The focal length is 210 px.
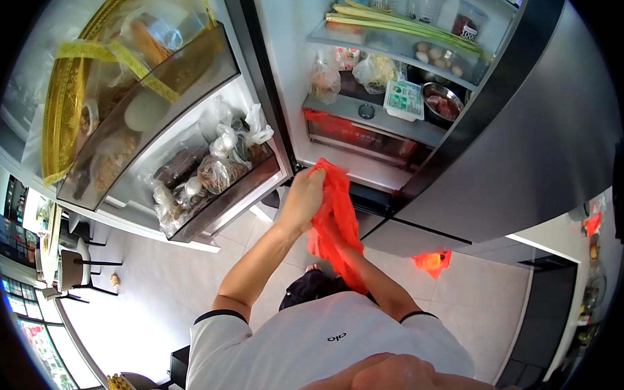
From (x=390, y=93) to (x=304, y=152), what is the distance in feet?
1.153

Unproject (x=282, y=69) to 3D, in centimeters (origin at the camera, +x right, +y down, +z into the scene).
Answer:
(-6.2, -26.1, 37.8)

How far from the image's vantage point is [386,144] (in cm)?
59.4

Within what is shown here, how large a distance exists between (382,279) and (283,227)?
11.56 inches

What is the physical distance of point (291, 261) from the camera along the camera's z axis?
133.1 centimetres

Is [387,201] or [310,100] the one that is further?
[387,201]

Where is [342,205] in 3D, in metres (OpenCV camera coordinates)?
(0.052, 0.017, 0.357)

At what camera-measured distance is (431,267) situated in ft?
3.861

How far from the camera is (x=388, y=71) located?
1.595 feet

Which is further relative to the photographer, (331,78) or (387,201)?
(387,201)

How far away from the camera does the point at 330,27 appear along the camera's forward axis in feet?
1.445

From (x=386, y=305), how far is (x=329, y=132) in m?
0.502

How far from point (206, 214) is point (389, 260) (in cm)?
137.2

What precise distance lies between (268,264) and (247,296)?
0.275ft

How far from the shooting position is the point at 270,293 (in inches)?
53.57

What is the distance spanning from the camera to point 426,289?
124.8 cm

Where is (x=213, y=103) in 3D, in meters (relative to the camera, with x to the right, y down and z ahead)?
(-0.173, -0.161, 0.313)

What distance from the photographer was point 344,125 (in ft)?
1.867

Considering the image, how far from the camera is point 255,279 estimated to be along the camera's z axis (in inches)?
12.77

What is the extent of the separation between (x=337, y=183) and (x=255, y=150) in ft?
0.586
